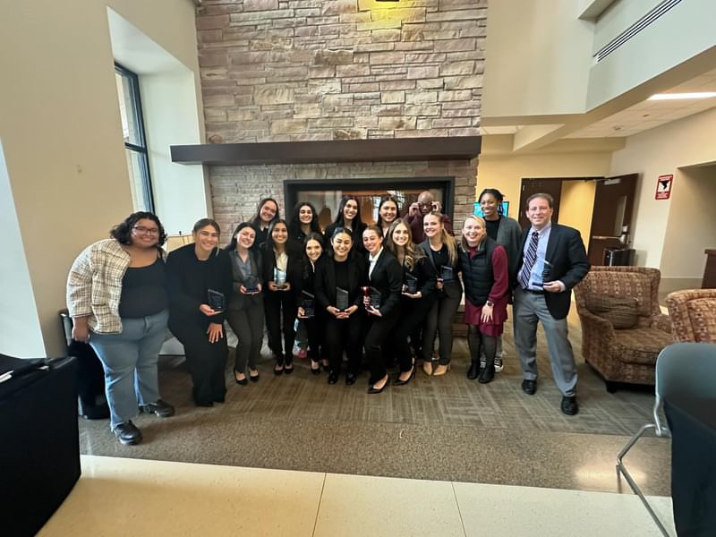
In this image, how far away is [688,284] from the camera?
5648 mm

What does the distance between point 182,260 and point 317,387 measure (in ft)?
4.75

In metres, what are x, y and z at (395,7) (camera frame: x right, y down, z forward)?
(0.42, -2.94, 3.46)

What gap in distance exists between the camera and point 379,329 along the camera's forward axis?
7.98 ft

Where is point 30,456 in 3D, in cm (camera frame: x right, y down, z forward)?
(-148, 85, 139)

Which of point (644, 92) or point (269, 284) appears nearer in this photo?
point (269, 284)

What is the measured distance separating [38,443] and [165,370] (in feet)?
4.94

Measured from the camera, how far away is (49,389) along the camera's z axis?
1.49 metres

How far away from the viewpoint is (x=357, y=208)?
9.34 ft

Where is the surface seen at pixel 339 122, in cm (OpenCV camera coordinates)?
(-22, -178, 373)

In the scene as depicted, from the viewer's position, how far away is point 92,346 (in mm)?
1950

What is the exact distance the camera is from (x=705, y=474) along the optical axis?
1118mm

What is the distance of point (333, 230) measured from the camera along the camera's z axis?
8.83 feet

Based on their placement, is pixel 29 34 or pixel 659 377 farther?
pixel 29 34

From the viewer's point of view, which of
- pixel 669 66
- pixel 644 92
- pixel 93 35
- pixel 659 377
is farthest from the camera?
pixel 644 92

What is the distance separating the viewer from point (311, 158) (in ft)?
11.7

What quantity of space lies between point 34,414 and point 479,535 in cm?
211

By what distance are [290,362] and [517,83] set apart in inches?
184

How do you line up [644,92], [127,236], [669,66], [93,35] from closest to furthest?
[127,236], [93,35], [669,66], [644,92]

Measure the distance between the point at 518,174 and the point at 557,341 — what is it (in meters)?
6.02

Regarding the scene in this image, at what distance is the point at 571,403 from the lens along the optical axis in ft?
7.34

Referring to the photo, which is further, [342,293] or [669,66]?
[669,66]

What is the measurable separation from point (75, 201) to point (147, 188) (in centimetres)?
178
